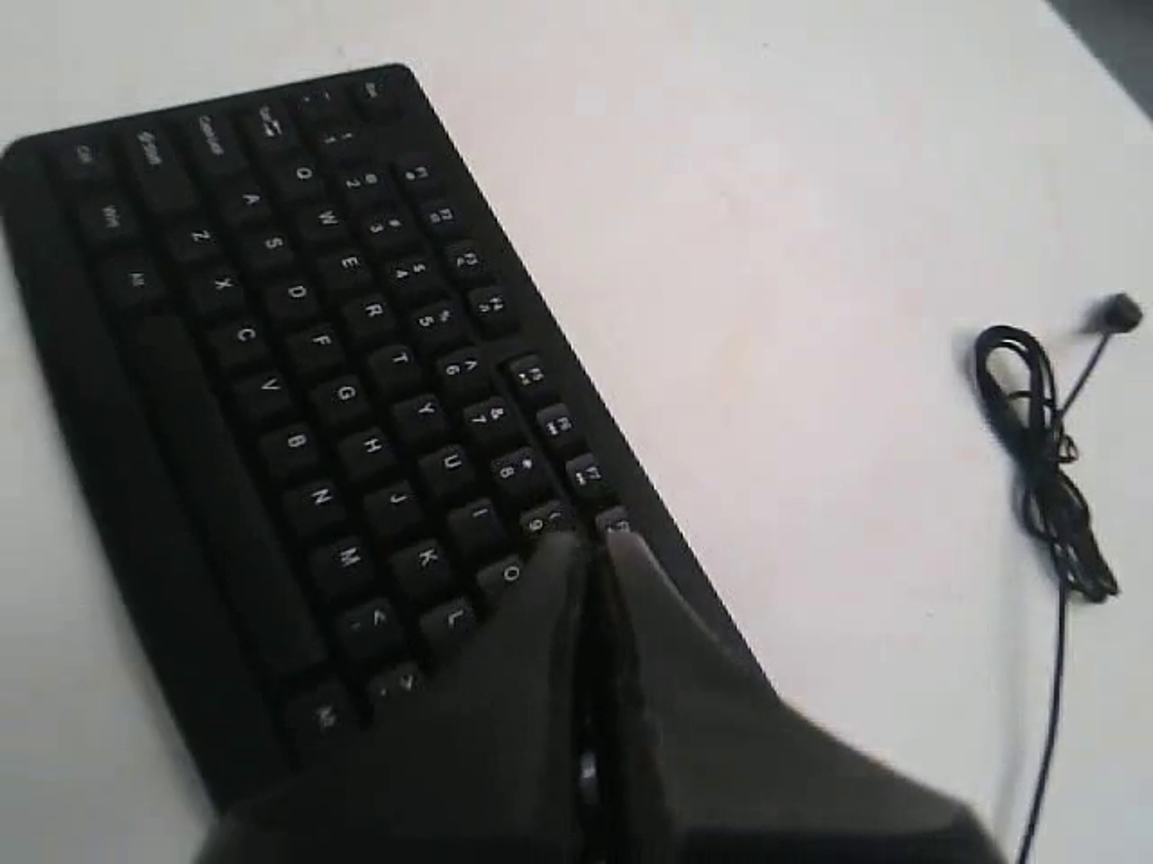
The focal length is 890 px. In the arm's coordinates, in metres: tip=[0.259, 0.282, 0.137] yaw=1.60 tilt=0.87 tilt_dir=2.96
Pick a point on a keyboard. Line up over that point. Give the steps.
Keyboard: pixel (330, 409)
Where the gripper would land: (439, 757)
Error right in the picture ~ -0.042 m
Error up in the picture ~ 0.091 m
Picture right, in the arm's axes = (cos(yaw), sin(yaw)) = (cos(1.60), sin(1.60)) = (-0.029, 1.000)
Picture up, in the arm's axes = (-sin(yaw), cos(yaw)) = (-1.000, -0.029)
Move = error right * picture right + error up * picture up = -0.042 * (-0.029, 1.000) + 0.091 * (-1.000, -0.029) = (-0.090, -0.045) m
Target = tip + move = (0.259, 0.282) + (-0.090, -0.045) = (0.169, 0.237) m
Length of the move = sqrt((-0.090)**2 + (-0.045)**2) = 0.101 m
Lined up before moving (within 0.02 m)? 0.101 >= 0.02, so no
